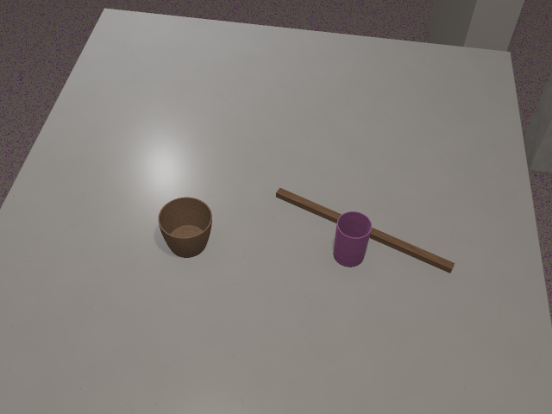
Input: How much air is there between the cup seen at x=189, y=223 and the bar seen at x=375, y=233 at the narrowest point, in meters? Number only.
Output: 0.127
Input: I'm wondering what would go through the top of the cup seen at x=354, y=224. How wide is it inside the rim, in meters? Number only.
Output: 0.046
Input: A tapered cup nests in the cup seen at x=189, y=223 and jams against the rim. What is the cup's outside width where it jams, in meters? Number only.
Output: 0.072
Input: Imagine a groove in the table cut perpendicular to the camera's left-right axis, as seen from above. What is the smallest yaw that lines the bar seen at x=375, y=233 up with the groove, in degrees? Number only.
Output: 64
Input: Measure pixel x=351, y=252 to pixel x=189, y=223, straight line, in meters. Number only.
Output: 0.246
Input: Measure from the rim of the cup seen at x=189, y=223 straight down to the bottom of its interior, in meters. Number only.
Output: 0.052
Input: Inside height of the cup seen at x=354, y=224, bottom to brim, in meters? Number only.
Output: 0.066
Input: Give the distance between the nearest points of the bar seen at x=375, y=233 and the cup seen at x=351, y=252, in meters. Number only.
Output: 0.021
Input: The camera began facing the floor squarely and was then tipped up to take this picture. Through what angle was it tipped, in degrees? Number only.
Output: 41
